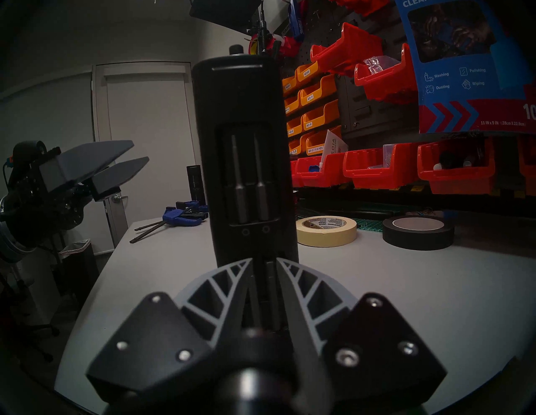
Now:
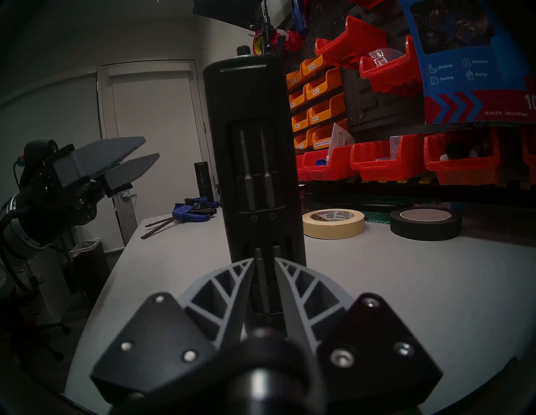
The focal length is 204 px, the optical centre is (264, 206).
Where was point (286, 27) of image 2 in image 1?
[282, 33]
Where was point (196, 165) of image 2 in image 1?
[189, 168]
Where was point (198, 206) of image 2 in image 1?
[190, 210]
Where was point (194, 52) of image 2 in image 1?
[190, 55]
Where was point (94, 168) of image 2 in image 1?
[80, 172]
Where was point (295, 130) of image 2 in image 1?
[289, 135]
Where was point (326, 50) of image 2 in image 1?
[321, 57]
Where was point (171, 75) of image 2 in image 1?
[166, 76]
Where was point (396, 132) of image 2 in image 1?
[389, 141]
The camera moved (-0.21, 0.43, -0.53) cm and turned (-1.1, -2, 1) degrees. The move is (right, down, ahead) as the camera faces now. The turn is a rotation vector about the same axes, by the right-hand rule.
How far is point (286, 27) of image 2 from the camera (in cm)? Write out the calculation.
In image 1: (282, 33)
Lens distortion: too large to triangulate
Estimated depth ~ 70.7 cm
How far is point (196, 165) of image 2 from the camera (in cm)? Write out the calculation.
In image 1: (189, 168)
Lens distortion: small
Without the rotation = (189, 168) rotated by (1.1, 2, -1) degrees = (196, 166)
Shift in y = 166 - 165 = 1 px, too small to triangulate
Estimated depth ~ 83.9 cm
